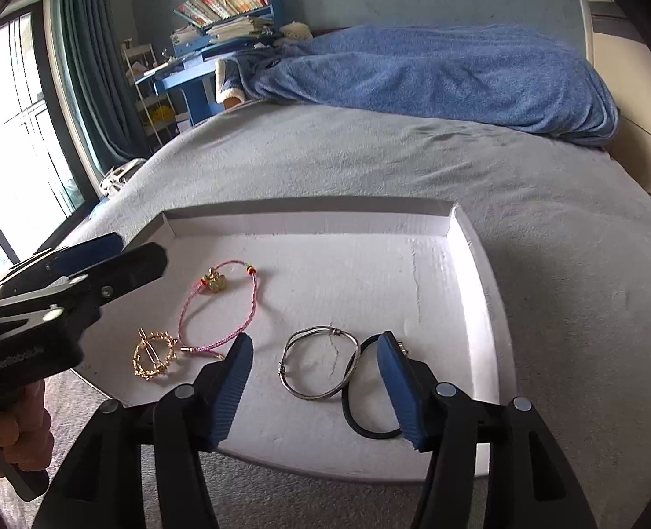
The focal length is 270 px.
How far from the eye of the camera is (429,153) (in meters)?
0.369

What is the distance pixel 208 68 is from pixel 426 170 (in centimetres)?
134.8

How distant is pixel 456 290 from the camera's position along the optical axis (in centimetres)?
17.2

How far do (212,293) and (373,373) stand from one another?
0.136 metres

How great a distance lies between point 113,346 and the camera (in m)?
0.165

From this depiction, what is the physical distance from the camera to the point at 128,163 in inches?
51.77

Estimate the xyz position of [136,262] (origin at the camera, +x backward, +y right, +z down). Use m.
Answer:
(-0.100, -0.085, -0.001)

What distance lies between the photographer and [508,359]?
0.327 ft

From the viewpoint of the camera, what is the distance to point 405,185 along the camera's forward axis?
302 mm

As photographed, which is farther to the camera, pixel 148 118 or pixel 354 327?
pixel 148 118

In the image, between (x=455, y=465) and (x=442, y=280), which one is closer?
(x=455, y=465)

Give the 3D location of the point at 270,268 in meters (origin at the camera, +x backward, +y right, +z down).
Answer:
(-0.212, -0.043, 0.003)

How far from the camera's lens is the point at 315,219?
227mm

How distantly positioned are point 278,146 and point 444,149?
0.287 m

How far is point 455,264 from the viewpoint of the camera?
187mm

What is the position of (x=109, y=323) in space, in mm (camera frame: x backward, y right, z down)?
(-183, -195, 53)

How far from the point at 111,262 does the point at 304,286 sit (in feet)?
0.428

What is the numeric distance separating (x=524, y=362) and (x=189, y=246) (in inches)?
11.87

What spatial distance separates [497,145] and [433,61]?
0.419 meters

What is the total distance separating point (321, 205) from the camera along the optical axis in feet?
0.721

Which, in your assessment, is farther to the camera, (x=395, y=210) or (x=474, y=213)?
(x=474, y=213)

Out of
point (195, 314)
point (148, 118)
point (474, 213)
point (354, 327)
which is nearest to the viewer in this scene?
point (354, 327)

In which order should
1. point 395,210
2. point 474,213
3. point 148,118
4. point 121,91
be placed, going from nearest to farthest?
point 395,210, point 474,213, point 121,91, point 148,118
